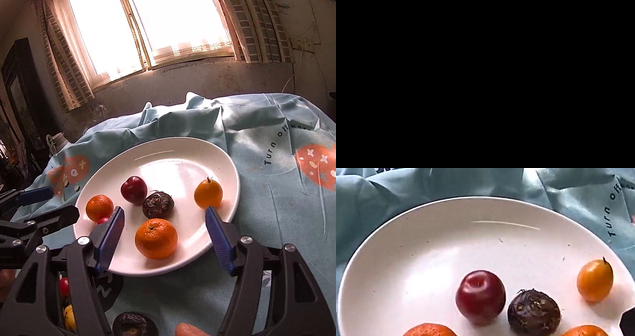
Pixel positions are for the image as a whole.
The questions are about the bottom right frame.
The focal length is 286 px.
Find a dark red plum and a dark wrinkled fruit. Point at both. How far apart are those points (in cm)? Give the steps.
Dark red plum: pixel (480, 298), depth ≈ 20.7 cm
Dark wrinkled fruit: pixel (534, 314), depth ≈ 21.1 cm
Offset across the image ≈ 4.4 cm
Depth offset = 21.1 − 20.7 = 0.4 cm
Distance = √(offset across the image² + depth offset²) = √(4.4² + 0.4²) = 4.4 cm
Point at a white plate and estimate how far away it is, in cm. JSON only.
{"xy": [414, 249], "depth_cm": 27.5}
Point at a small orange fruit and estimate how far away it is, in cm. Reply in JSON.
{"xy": [594, 280], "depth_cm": 22.8}
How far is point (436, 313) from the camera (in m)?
0.233
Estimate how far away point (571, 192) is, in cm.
35.5
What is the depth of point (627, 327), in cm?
13.2
